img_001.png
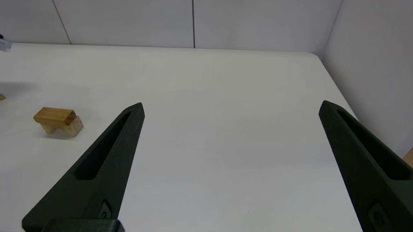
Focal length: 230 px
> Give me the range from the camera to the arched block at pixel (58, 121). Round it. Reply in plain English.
38 cm.
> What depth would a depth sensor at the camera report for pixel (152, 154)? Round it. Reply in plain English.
The camera is 38 cm from pixel (152, 154).
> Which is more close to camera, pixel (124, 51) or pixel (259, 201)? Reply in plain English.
That would be pixel (259, 201).
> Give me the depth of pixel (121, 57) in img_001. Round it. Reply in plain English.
Around 65 cm.
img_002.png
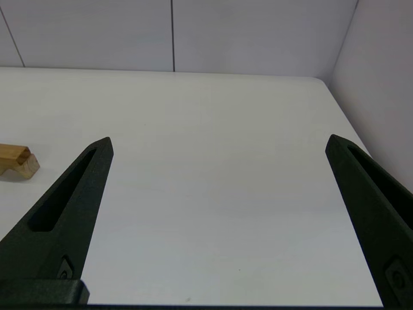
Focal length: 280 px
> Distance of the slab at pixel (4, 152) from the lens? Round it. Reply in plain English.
Roughly 37 cm.
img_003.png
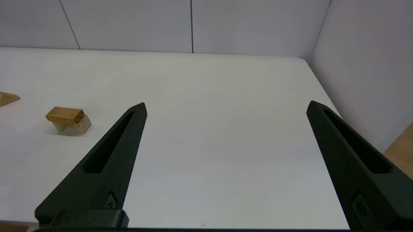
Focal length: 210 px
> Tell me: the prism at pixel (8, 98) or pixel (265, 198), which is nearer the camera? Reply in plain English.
Pixel (265, 198) is nearer.
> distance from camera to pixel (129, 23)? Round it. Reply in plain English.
The camera is 63 cm from pixel (129, 23).
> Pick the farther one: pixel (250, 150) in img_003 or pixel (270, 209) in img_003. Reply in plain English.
Pixel (250, 150) in img_003, I'd say.
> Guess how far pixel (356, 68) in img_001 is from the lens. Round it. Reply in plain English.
Its depth is about 50 cm.
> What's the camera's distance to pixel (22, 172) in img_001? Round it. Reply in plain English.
Around 35 cm.
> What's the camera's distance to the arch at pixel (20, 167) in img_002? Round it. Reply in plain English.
About 37 cm.
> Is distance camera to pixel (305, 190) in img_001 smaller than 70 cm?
yes
